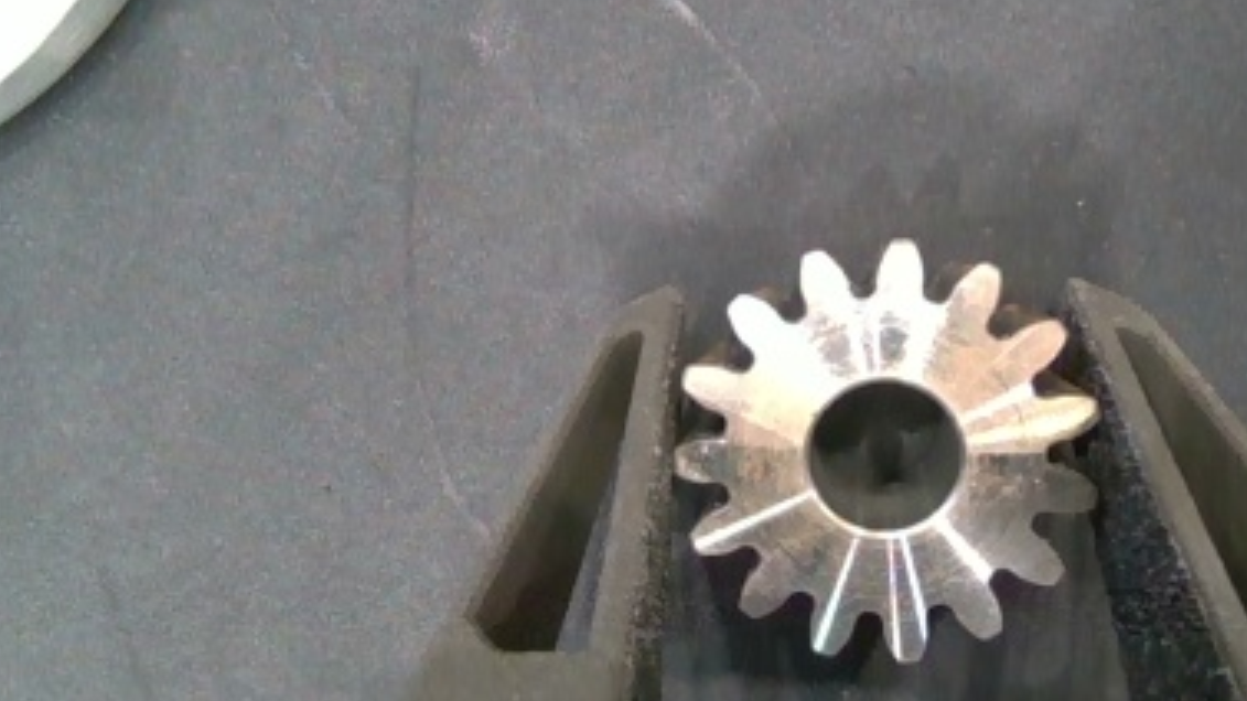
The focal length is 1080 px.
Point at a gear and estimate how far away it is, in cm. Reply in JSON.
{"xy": [891, 481], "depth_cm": 11.6}
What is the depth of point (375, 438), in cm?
13.5
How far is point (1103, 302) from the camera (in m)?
0.111
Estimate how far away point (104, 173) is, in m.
0.135
